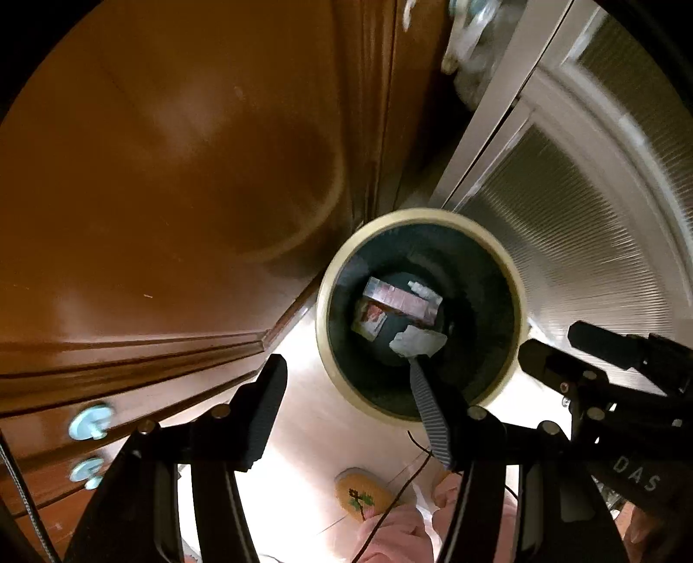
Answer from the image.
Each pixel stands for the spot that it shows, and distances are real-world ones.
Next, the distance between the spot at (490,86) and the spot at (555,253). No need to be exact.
16 centimeters
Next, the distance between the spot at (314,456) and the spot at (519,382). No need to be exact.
43 centimeters
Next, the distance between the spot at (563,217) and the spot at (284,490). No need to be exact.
63 centimeters
